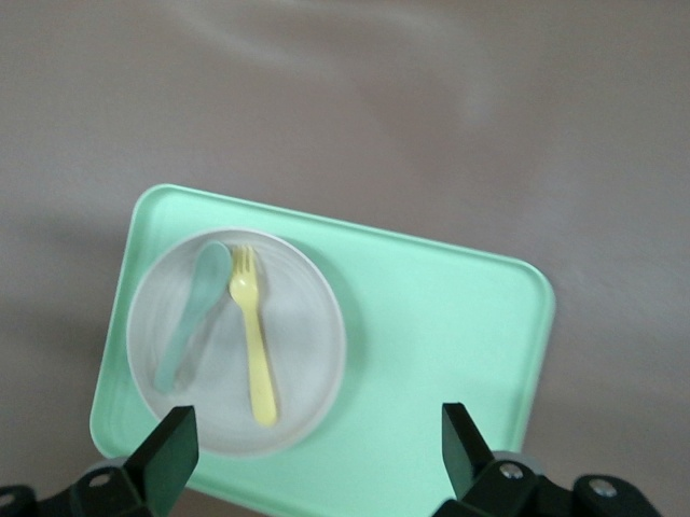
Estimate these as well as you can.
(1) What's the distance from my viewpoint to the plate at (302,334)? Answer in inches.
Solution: I'd say 14.4 in.
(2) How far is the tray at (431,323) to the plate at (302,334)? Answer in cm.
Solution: Around 11.2 cm.
